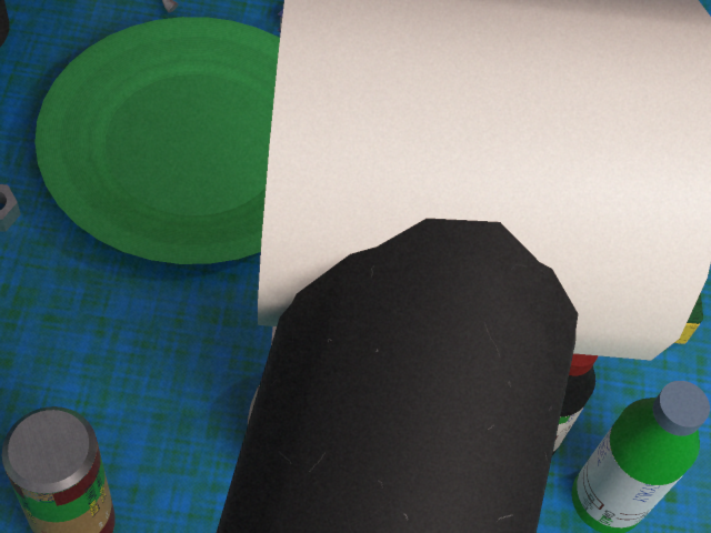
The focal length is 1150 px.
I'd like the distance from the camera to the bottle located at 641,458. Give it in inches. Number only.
27.6

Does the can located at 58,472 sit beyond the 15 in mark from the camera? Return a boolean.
true

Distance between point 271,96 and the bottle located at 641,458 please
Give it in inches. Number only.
17.5

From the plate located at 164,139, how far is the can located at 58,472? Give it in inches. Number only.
14.3

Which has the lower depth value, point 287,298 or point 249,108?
point 287,298

